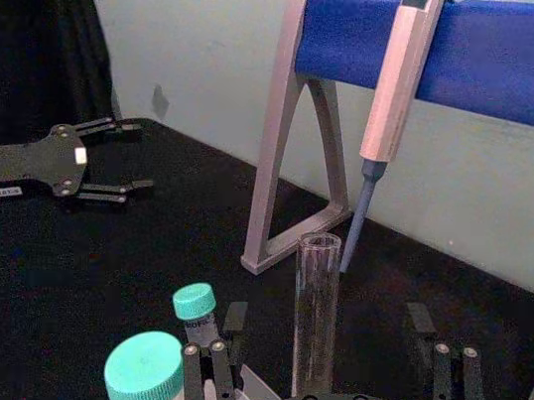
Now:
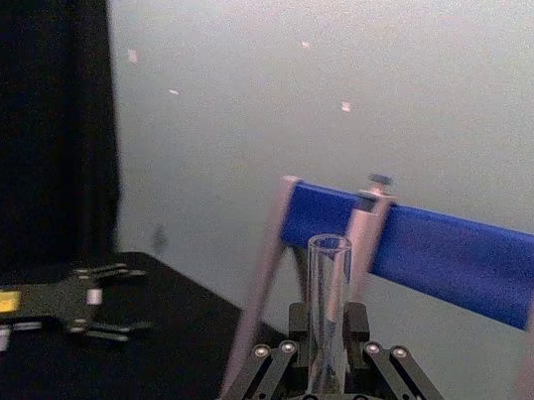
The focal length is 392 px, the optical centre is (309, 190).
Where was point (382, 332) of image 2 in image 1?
[417, 181]
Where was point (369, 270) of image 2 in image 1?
[414, 95]
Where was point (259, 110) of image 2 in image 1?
out of view
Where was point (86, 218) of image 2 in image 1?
[77, 87]
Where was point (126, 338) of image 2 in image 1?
[125, 199]
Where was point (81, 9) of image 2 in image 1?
out of view
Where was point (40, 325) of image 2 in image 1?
[20, 190]
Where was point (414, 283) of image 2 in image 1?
[478, 105]
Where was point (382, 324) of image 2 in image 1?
[418, 172]
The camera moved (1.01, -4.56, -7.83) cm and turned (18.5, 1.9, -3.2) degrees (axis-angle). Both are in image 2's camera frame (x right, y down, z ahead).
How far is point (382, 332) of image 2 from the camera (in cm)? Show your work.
In image 1: (417, 181)
Lens distortion: small
Without the rotation = (417, 181) rotated by (-18.5, -1.9, 3.2) degrees = (405, 317)
Parallax in x = 405 - 382 = 23 px
Pixels from centre = 405 - 309 = 96 px
Depth = (focal length · move right - pixels from centre · move ahead) / parallax = (392 · 1.01 - 96 · (-7.83)) / 23 = (395.92 - (-751.68)) / 23 = 1147.6 / 23 = 49.9 cm
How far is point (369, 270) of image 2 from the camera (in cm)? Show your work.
In image 1: (414, 95)
Lens distortion: small
Without the rotation = (414, 95) rotated by (-18.5, -1.9, 3.2) degrees = (399, 229)
Parallax in y = 229 - 270 = -41 px
Pixels from centre = 229 - 190 = 39 px
Depth = (focal length · move down - pixels from centre · move ahead) / parallax = (392 · (-4.56) - 39 · (-7.83)) / (-41) = (-1787.52 - (-305.37)) / (-41) = -1482.15 / (-41) = 36.2 cm
